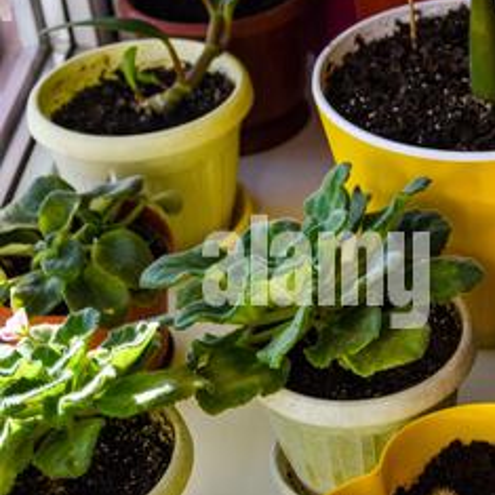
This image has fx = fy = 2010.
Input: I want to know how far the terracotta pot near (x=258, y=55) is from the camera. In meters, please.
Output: 1.269 m
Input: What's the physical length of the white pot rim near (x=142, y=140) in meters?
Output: 0.128 m
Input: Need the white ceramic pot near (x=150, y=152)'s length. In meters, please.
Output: 0.128 m
